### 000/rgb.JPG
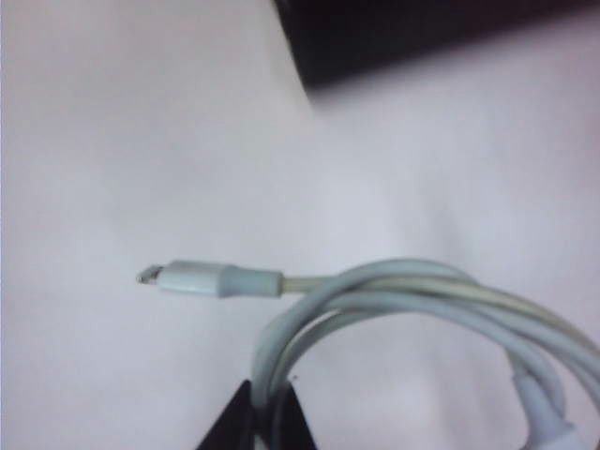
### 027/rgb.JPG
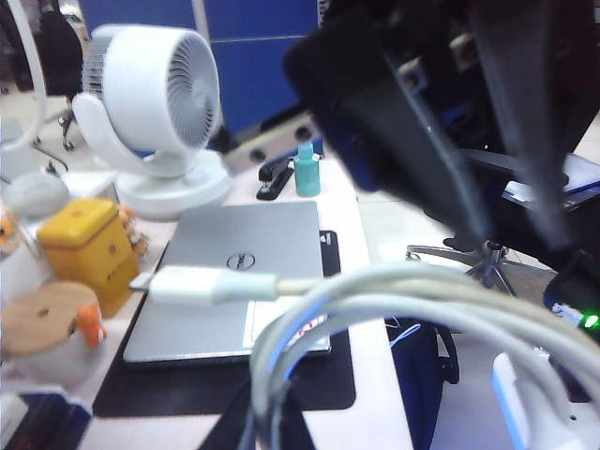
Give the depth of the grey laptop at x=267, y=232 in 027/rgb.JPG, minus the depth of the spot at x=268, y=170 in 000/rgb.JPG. 48.3 centimeters
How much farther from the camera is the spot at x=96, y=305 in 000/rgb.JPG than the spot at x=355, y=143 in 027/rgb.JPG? 3.8 centimeters
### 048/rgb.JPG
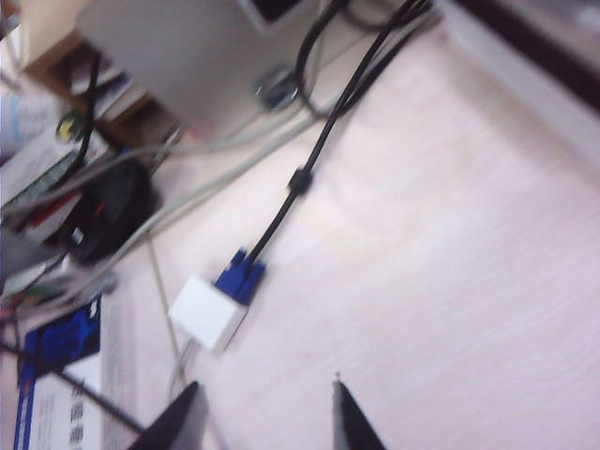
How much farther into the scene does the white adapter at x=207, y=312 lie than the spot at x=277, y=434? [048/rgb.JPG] 4.7 centimeters
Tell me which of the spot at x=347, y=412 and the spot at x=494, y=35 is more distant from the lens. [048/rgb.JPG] the spot at x=494, y=35
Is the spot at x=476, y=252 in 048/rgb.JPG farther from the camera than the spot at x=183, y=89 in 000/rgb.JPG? yes
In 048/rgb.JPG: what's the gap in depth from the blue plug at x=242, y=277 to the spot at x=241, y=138 8.2 centimeters
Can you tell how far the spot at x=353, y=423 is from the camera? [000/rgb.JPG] 16.0 centimeters
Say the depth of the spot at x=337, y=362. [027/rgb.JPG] 46.7 centimeters
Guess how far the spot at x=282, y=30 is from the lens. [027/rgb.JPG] 223.1 centimeters
